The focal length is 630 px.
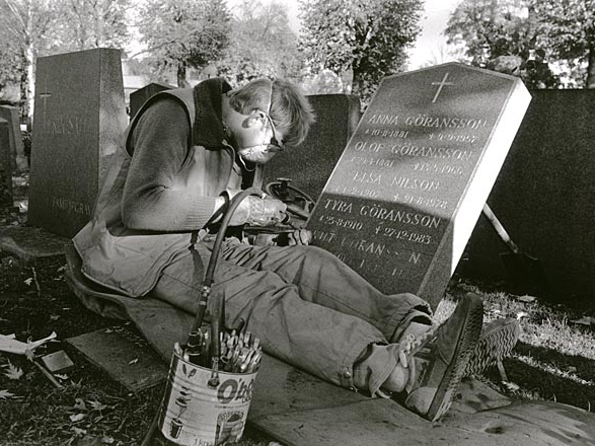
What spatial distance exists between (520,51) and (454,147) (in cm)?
4898

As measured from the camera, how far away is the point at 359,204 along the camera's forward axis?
4.59 metres

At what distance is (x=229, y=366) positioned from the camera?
2252 mm

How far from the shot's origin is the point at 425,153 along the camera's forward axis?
14.5ft

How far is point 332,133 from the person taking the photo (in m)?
7.21

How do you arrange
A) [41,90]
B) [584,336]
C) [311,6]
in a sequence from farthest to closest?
[311,6]
[41,90]
[584,336]

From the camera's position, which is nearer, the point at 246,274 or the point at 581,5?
the point at 246,274

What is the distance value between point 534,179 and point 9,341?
443 cm

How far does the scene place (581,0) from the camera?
117ft

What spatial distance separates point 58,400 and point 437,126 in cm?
308

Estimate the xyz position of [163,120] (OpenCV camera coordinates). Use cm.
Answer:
(-69, -53, 327)

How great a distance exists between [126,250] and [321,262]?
1090 mm

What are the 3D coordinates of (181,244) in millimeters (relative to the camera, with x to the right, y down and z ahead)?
(-634, 120, 3455)

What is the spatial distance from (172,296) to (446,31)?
216 ft

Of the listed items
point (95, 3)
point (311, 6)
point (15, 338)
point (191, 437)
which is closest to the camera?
point (191, 437)

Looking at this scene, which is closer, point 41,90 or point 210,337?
point 210,337

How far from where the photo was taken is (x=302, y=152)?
24.8 feet

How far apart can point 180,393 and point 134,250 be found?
144cm

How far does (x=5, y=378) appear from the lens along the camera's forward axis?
3.04 m

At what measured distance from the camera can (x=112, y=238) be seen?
351 cm

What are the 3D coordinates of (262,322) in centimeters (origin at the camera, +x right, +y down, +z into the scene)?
(-17, 47, 294)

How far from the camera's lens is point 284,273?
3.32 meters

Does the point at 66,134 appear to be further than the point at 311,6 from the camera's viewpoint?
No
